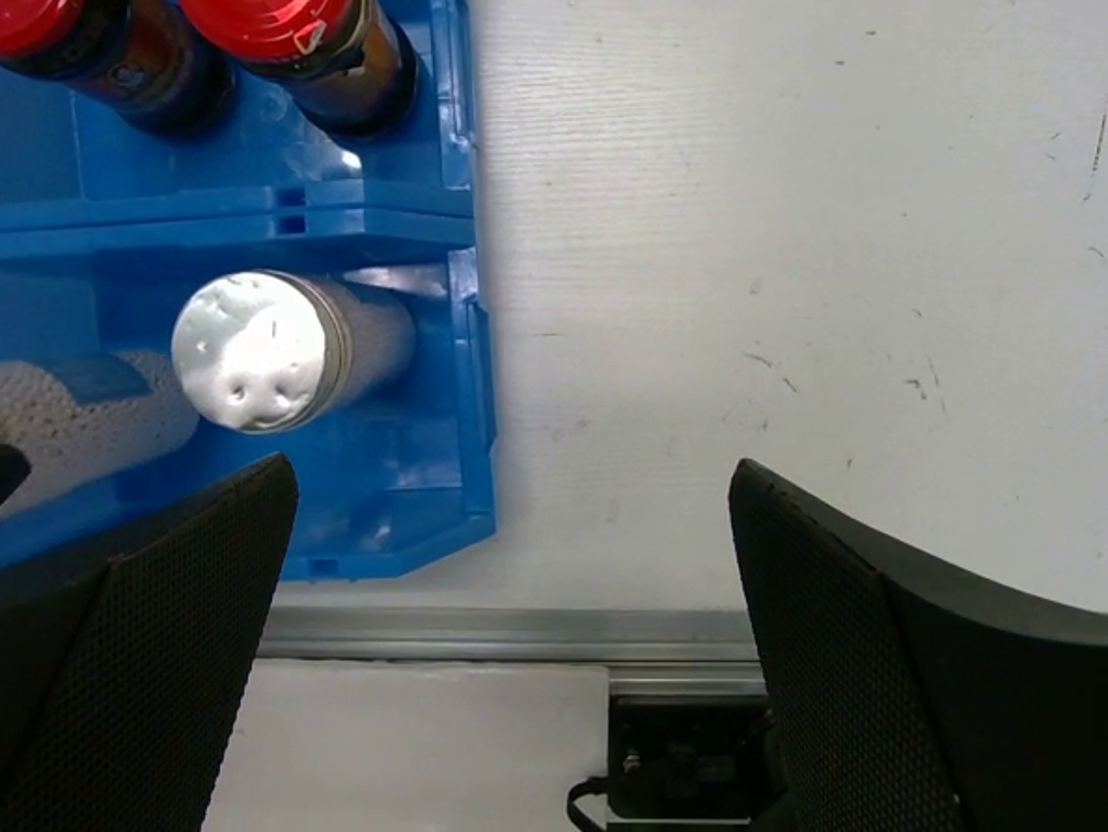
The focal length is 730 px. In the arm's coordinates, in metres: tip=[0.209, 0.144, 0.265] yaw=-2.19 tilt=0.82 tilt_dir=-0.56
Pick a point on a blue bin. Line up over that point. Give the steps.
Blue bin: pixel (86, 224)
Where the gripper would land: (558, 392)
Error right in the picture ≈ -0.188 m
Error up in the picture ≈ 0.074 m
Picture right, in the arm's axes = (cos(yaw), sin(yaw)) = (cos(-2.19), sin(-2.19)) = (-0.580, -0.814)
Picture up, in the arm's axes = (-sin(yaw), cos(yaw)) = (0.814, -0.580)
Move = error right * picture right + error up * picture up = -0.188 * (-0.580, -0.814) + 0.074 * (0.814, -0.580) = (0.169, 0.110) m
Goal = tip + move = (0.209, 0.144) + (0.169, 0.110) = (0.378, 0.254) m
Distance to move = sqrt(0.169^2 + 0.110^2) = 0.202 m
Lined up already (within 0.02 m)? 0.202 >= 0.02, so no
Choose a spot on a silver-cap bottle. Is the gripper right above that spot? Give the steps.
Silver-cap bottle: pixel (273, 347)
Where the gripper would land: (558, 392)
Error right in the picture ≈ -0.093 m
Error up in the picture ≈ 0.025 m
Picture right, in the arm's axes = (cos(yaw), sin(yaw)) = (cos(-2.19), sin(-2.19)) = (-0.580, -0.814)
Picture up, in the arm's axes = (-sin(yaw), cos(yaw)) = (0.814, -0.580)
Move = error right * picture right + error up * picture up = -0.093 * (-0.580, -0.814) + 0.025 * (0.814, -0.580) = (0.074, 0.061) m
Goal = tip + move = (0.209, 0.144) + (0.074, 0.061) = (0.283, 0.205) m
Distance to move = sqrt(0.074^2 + 0.061^2) = 0.096 m
Lined up (within 0.02 m)? 0.096 >= 0.02, so no
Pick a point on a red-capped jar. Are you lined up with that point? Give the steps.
Red-capped jar: pixel (49, 6)
Where the gripper would land: (558, 392)
Error right in the picture ≈ -0.180 m
Error up in the picture ≈ 0.146 m
Picture right, in the arm's axes = (cos(yaw), sin(yaw)) = (cos(-2.19), sin(-2.19)) = (-0.580, -0.814)
Picture up, in the arm's axes = (-sin(yaw), cos(yaw)) = (0.814, -0.580)
Move = error right * picture right + error up * picture up = -0.180 * (-0.580, -0.814) + 0.146 * (0.814, -0.580) = (0.223, 0.062) m
Goal = tip + move = (0.209, 0.144) + (0.223, 0.062) = (0.432, 0.206) m
Distance to move = sqrt(0.223^2 + 0.062^2) = 0.231 m
Lined up (within 0.02 m)? 0.231 >= 0.02, so no
